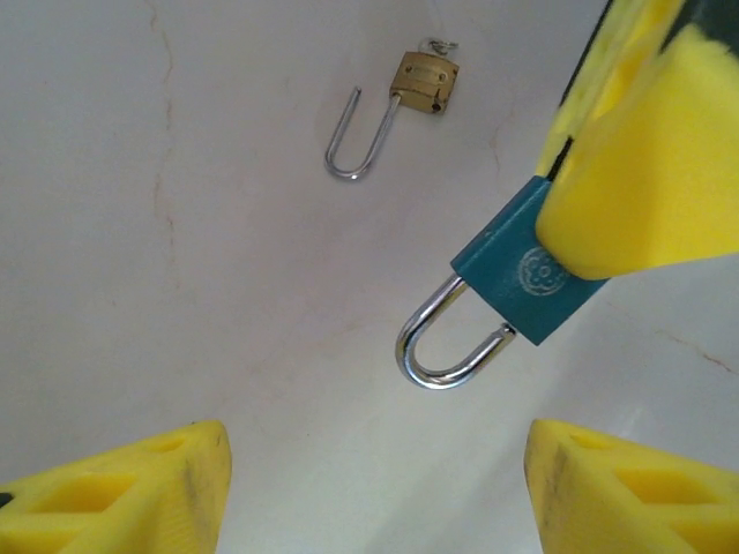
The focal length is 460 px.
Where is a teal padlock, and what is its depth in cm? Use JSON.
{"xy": [525, 271], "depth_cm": 8.7}
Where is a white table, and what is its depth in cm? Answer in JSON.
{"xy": [173, 289], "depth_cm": 20.1}
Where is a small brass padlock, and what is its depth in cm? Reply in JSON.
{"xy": [423, 81], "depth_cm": 22.7}
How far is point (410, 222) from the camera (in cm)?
21.7
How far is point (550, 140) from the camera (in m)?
0.103
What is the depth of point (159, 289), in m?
0.201
